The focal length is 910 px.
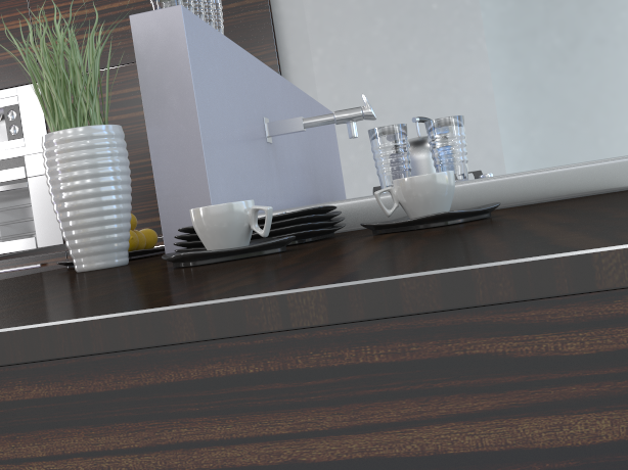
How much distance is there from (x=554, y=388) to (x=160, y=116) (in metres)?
1.25

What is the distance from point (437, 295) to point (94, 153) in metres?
1.14

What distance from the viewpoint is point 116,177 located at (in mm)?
1540

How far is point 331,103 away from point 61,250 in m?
1.78

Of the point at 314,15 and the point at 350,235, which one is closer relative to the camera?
the point at 350,235

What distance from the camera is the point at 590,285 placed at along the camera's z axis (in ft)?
1.52

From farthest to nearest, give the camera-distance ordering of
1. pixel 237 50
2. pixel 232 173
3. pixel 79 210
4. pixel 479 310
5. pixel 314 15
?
pixel 314 15, pixel 237 50, pixel 232 173, pixel 79 210, pixel 479 310

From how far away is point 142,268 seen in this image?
1.25 metres

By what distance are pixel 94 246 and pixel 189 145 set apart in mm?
249

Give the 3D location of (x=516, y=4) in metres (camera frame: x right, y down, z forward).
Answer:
(1.23, -1.42, 5.65)

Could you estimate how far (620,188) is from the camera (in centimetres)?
151

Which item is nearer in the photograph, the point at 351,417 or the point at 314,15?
the point at 351,417

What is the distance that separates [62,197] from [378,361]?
3.75 ft

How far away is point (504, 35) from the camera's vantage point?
567 cm

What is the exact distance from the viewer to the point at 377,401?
0.49 metres

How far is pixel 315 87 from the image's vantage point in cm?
499

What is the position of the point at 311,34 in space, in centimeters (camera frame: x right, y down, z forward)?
(-2, -110, 498)

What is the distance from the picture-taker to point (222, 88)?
5.99 ft

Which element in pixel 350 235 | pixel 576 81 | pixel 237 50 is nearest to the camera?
pixel 350 235

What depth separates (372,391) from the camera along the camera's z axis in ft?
1.59

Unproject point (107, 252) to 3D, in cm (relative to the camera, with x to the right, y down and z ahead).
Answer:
(-36, 3, 154)

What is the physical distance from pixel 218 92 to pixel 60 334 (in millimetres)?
1326

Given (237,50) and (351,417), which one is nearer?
(351,417)
